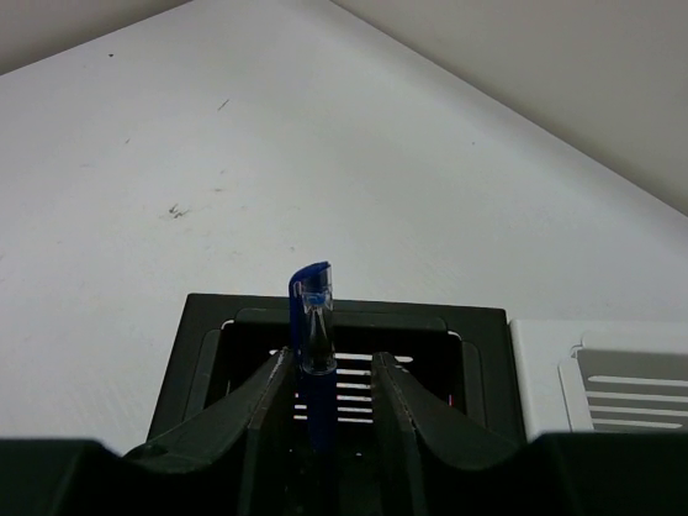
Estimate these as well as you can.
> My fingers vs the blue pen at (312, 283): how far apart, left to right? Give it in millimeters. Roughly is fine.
left: 5mm
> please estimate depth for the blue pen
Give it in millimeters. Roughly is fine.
approx. 139mm
